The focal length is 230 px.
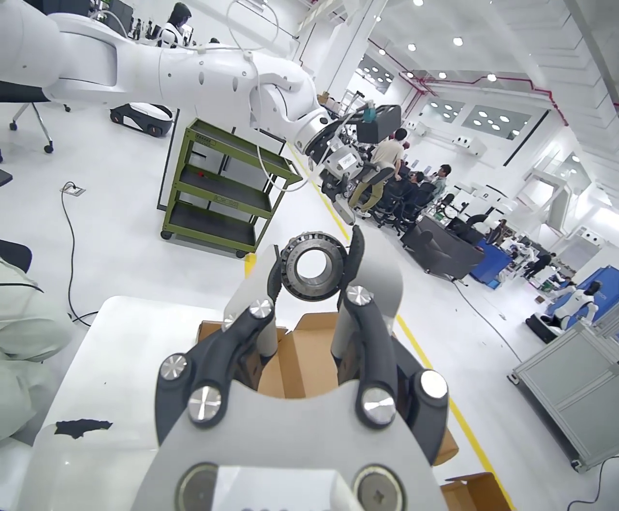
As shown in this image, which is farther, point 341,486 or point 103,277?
point 103,277

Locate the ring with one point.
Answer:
[289, 282]

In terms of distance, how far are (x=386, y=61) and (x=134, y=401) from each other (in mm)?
7473

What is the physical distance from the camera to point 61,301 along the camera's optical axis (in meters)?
0.926

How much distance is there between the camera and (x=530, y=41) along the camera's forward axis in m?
2.840

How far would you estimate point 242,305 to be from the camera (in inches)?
3.56

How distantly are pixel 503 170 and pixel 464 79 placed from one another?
2.388 meters

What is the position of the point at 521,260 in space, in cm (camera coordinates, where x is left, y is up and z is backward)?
(-469.6, -31.2, -470.1)

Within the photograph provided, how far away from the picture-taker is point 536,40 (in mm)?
2750

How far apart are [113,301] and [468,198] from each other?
409.2 centimetres

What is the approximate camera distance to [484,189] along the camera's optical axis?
2.838 m

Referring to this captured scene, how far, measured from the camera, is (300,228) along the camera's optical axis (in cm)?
240.5

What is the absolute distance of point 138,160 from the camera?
81.11 inches

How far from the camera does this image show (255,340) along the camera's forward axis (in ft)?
0.275

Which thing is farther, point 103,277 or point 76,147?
point 76,147

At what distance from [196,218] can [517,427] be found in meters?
2.820

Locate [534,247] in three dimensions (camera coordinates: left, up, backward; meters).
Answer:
(-5.040, -0.031, -4.714)

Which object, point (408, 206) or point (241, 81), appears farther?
point (408, 206)
